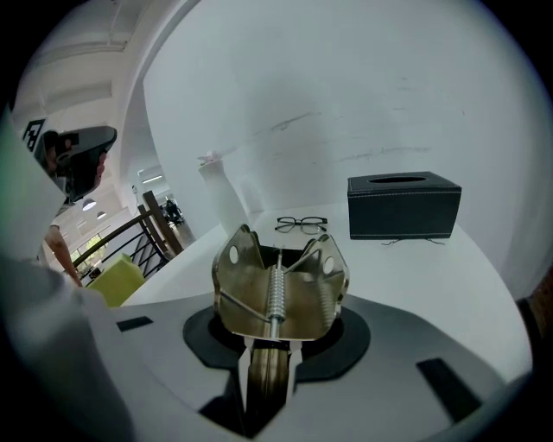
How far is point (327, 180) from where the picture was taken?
Roughly 38.0cm.
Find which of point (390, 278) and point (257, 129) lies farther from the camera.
Farther: point (257, 129)
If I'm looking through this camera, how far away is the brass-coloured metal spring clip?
10.2cm or so.
